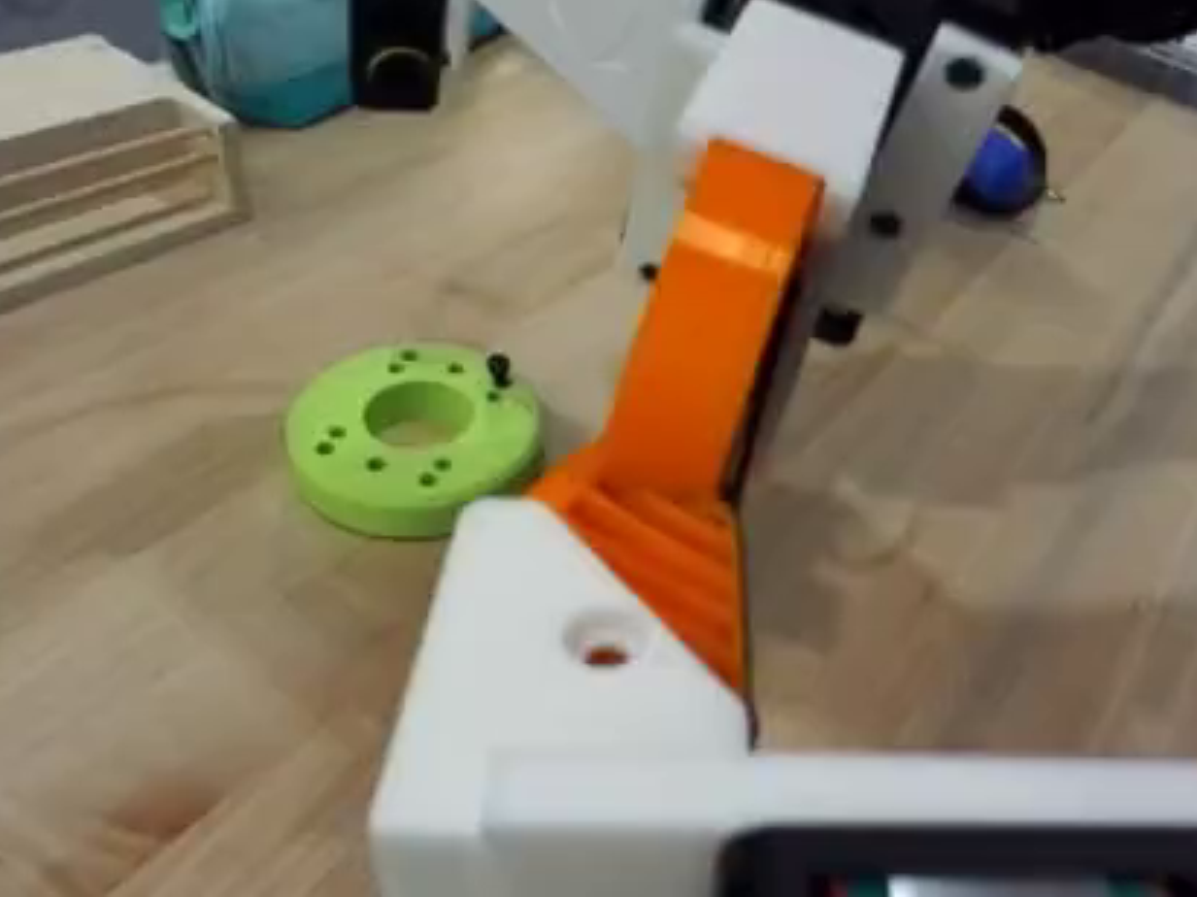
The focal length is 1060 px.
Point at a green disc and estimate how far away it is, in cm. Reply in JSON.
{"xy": [409, 429], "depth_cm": 39.6}
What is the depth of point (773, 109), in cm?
17.2
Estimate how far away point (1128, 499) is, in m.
0.43
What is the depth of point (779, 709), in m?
0.33
